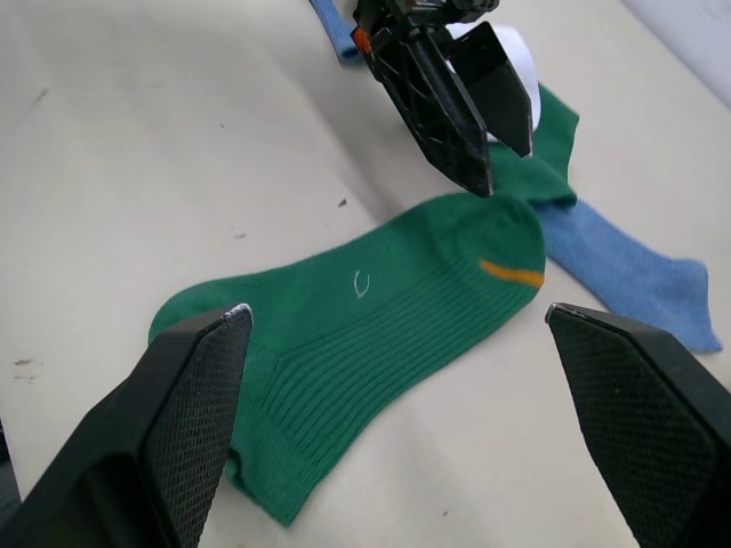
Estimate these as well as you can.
[request] Calculate the distance from the surface at (x=337, y=85) to the surface at (x=640, y=32).
[reply] 48 centimeters
[request] Guess how far the surface at (x=229, y=323) is from the lens.
[reply] 9 centimeters
[request] Quick one: the surface at (x=640, y=32) or the surface at (x=706, y=352), which is farther out from the camera?
[reply] the surface at (x=640, y=32)
